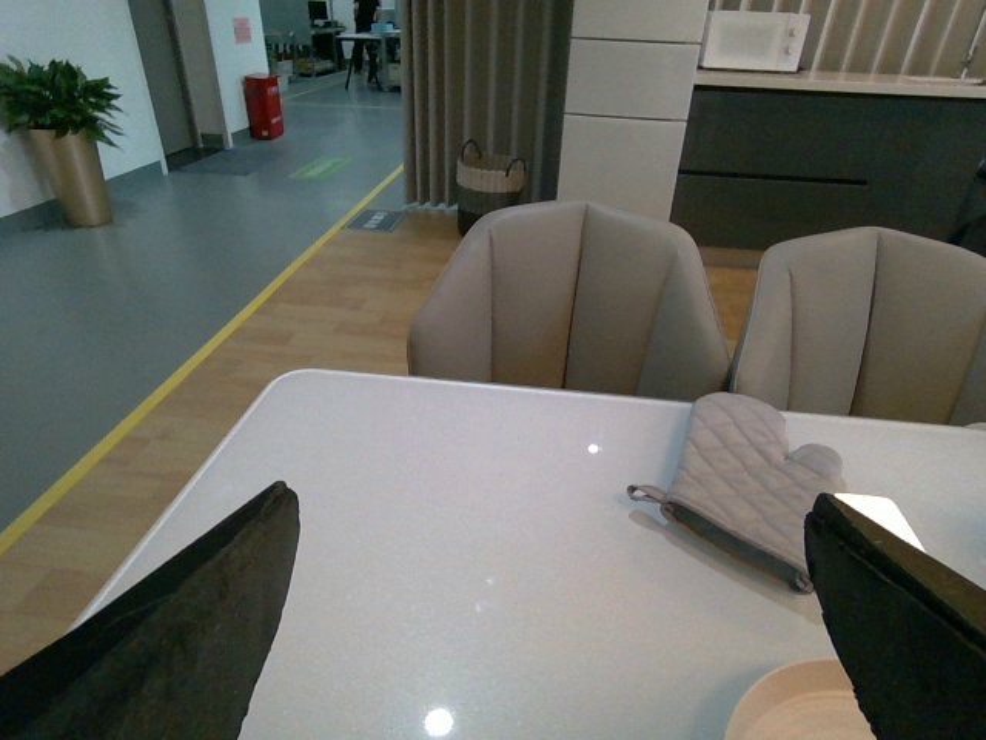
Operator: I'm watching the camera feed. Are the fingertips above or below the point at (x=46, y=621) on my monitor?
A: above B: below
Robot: A
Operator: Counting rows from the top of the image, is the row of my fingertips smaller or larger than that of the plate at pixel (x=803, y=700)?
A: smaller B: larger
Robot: A
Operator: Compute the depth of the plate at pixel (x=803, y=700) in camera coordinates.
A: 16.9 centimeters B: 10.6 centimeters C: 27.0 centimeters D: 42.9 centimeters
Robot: D
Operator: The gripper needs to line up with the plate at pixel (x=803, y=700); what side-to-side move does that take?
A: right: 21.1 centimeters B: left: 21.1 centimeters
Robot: A
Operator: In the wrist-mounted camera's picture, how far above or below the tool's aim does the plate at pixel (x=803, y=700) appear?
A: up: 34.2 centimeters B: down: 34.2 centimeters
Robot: B
